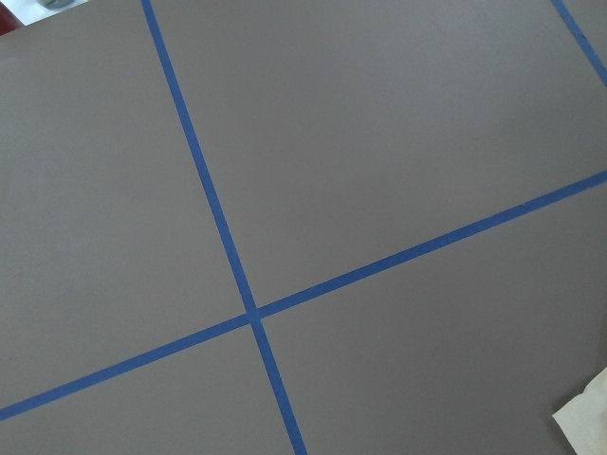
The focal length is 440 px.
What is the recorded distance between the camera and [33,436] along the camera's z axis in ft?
1.282

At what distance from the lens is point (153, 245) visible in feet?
1.391

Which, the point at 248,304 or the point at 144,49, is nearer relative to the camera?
the point at 248,304

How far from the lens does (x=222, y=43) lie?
1.543ft

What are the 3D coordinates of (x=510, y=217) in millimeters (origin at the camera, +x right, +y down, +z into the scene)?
(190, -11, 405)

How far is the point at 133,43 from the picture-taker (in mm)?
479

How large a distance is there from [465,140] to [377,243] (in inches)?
5.20

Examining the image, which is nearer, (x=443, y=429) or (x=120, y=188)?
(x=443, y=429)

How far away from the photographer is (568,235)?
39.7cm

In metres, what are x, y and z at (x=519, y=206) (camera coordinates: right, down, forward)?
(0.198, -0.022, 0.406)

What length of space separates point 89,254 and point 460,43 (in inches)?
16.76

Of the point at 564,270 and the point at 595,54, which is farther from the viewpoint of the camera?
the point at 595,54

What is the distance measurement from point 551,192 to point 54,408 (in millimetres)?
493

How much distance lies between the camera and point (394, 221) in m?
0.412

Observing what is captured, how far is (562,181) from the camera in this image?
0.408m

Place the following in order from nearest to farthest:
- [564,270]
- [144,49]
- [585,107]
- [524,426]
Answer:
[524,426], [564,270], [585,107], [144,49]

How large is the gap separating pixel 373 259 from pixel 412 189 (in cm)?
7.7

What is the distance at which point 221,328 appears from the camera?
1.315 feet

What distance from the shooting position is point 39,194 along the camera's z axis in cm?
44.6

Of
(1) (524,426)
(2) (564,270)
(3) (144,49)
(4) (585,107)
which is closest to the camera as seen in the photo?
(1) (524,426)

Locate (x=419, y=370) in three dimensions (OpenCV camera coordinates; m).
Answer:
(0.100, 0.121, 0.380)

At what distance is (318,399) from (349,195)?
0.186m

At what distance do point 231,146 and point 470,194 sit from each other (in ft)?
0.772
